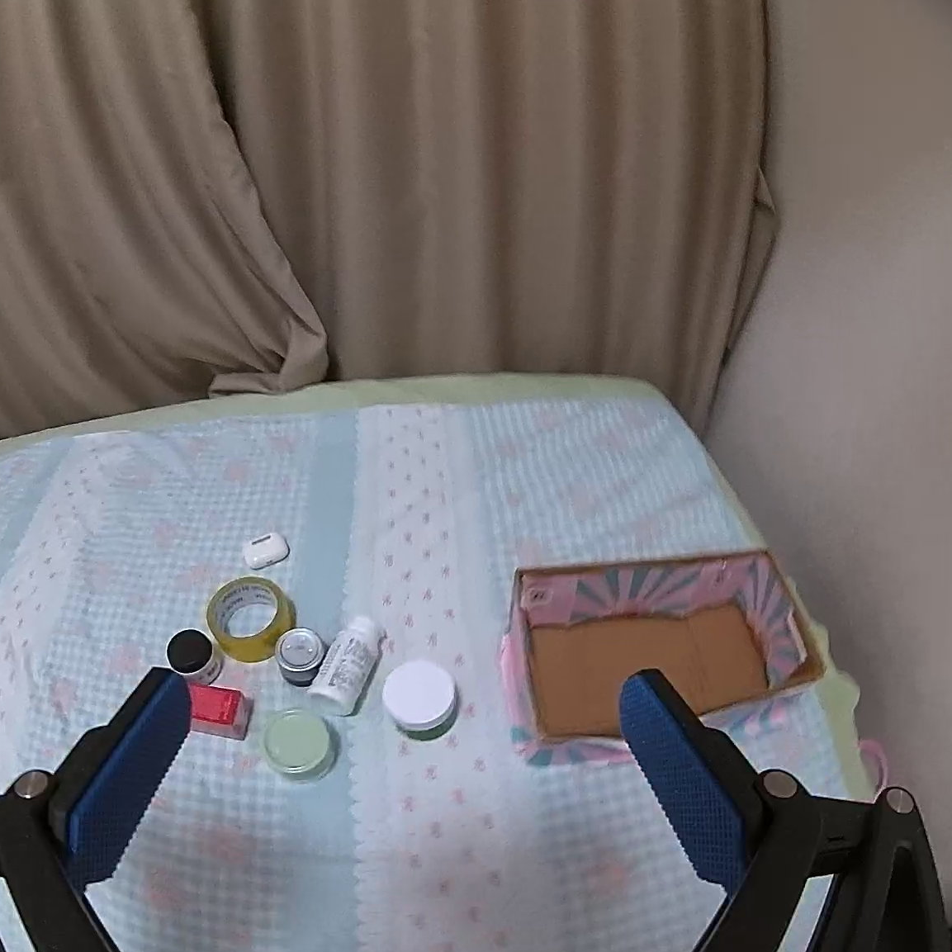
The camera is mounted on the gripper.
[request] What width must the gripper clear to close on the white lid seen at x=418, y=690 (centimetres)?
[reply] Somewhere near 6.7 cm.
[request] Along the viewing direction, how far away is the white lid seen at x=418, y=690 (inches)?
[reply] It's roughly 18.1 in from the lens.
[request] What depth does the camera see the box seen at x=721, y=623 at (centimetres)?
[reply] 51.6 cm.
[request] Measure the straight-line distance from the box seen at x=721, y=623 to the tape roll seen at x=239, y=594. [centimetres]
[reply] Around 58.6 cm.
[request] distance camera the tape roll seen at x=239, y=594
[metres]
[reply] Depth: 0.582 m.
